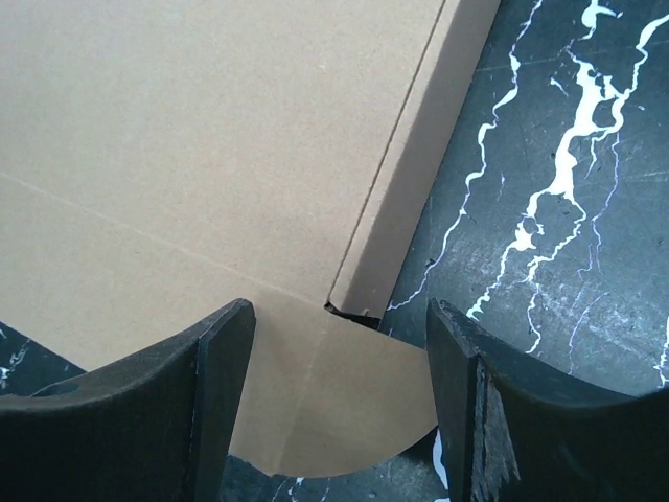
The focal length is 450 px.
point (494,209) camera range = 19.8 cm.
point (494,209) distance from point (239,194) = 11.0 cm.
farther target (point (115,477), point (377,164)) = Point (377,164).
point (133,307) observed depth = 17.6 cm.
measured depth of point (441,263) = 20.2 cm.
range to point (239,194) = 16.8 cm.
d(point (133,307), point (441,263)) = 12.8 cm.
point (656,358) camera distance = 16.7 cm.
